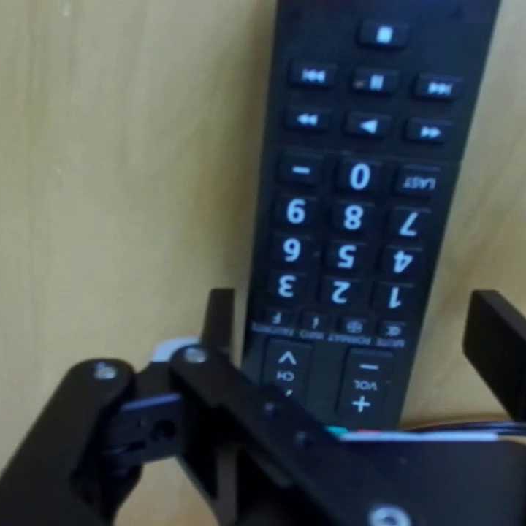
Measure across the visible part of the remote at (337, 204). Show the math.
Actual size ≈ 4.9 cm
Edge pixels: (258, 197), (447, 216)
Apparent size = √((447 - 258)² + (216 - 197)²) = 190 px
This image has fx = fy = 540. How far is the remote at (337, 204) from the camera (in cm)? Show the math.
Depth = focal length · actual size / apparent size = 540 · 4.9 / 190 = 13.9 cm
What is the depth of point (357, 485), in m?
0.074
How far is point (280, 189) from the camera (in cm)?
13.6
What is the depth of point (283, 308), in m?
0.148
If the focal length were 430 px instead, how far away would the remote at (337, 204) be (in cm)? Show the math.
Depth = focal length · actual size / apparent size = 430 · 4.9 / 190 = 11.1 cm
